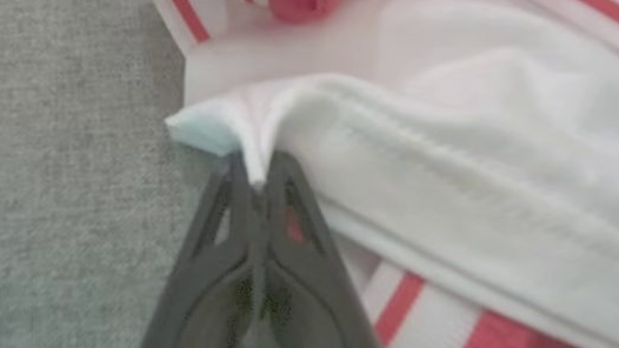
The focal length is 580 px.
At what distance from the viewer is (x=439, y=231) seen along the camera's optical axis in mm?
102

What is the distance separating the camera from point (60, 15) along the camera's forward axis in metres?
0.13

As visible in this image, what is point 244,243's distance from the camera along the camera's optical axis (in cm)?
8.2

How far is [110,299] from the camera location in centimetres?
9.8

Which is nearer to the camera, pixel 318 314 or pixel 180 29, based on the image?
pixel 318 314

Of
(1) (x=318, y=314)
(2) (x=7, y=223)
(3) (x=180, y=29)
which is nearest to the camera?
(1) (x=318, y=314)

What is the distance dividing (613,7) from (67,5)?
4.87 inches

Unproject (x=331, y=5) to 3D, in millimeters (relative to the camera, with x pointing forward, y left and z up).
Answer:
(109, -4, 32)

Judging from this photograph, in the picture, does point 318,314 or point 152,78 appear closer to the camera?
point 318,314

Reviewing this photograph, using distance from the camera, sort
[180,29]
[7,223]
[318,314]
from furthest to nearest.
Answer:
[180,29] > [7,223] > [318,314]

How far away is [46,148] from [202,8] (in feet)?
0.14

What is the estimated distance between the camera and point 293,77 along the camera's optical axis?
0.361ft

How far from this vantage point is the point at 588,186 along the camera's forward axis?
106mm

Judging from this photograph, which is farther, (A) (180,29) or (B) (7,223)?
(A) (180,29)

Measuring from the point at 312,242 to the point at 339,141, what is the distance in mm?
24

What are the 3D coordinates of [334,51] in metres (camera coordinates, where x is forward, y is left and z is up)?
(0.115, -0.005, 0.025)

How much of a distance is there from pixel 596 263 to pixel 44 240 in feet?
0.32

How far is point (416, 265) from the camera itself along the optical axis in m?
0.10

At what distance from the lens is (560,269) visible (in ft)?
0.34

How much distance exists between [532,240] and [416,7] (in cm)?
5.1

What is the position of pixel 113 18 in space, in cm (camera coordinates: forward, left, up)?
(13.2, 4.7, 3.7)

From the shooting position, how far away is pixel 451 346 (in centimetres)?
9.7

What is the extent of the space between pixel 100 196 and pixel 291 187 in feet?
0.13
